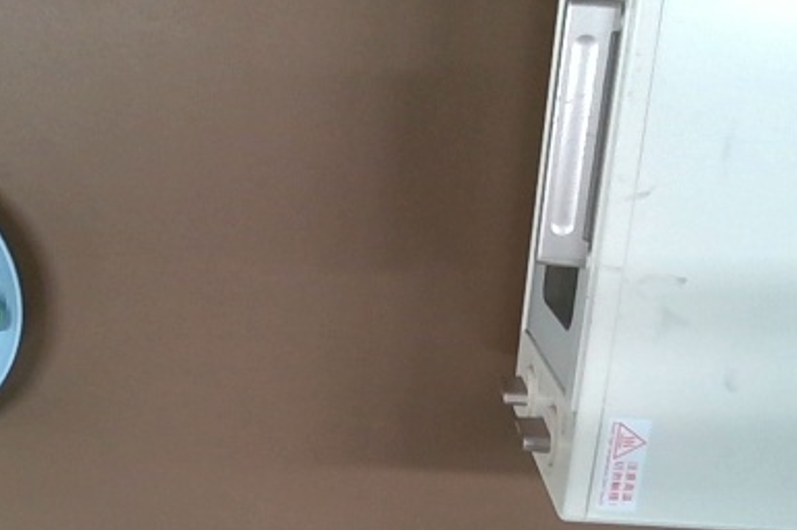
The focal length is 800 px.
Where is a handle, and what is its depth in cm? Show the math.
Position in the image: (591, 25)
Opposite edges: (558, 263), (594, 1)
Span in the image = √((594 - 558)² + (263 - 1)²) = 264 px
Actual span ≈ 13.2 cm
Depth = focal length × actual span / span in the image = 800 × 13.2 / 264 = 40.0 cm
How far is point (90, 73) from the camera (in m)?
0.577
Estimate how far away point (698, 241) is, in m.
0.400
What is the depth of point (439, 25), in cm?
57.0
